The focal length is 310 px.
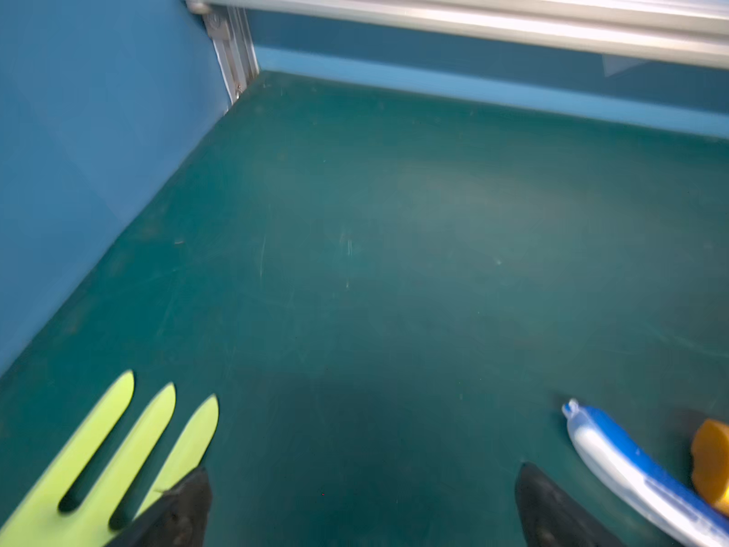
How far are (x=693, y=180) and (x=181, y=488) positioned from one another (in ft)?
1.354

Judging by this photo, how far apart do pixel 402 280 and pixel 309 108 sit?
0.225 metres

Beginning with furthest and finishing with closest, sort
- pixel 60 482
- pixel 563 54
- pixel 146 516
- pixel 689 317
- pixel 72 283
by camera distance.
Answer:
1. pixel 563 54
2. pixel 72 283
3. pixel 689 317
4. pixel 60 482
5. pixel 146 516

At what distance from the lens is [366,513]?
0.140 m

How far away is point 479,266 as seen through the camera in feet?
0.730

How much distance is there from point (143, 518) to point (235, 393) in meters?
0.108

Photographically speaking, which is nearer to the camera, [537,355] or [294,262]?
[537,355]

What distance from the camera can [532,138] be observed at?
1.012ft

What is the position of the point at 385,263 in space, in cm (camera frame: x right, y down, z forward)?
(1.5, -0.5, 22.2)

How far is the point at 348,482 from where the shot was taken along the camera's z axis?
147 millimetres

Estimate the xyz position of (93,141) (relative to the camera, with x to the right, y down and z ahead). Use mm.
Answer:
(-224, -101, 258)

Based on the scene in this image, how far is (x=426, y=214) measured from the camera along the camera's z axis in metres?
0.250

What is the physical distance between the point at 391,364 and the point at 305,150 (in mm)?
209

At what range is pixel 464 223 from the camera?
24.6 centimetres

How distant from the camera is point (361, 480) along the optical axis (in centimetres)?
14.8

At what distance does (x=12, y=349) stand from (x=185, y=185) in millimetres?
156

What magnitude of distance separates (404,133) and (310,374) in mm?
238

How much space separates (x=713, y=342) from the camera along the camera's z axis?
0.631 feet

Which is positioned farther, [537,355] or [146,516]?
[537,355]

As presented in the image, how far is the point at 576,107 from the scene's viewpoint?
13.27 inches

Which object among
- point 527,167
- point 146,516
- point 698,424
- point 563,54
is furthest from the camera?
point 563,54

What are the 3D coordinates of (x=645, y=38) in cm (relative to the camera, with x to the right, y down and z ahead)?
(23.1, -18.0, 26.9)

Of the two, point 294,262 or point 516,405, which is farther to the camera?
point 294,262
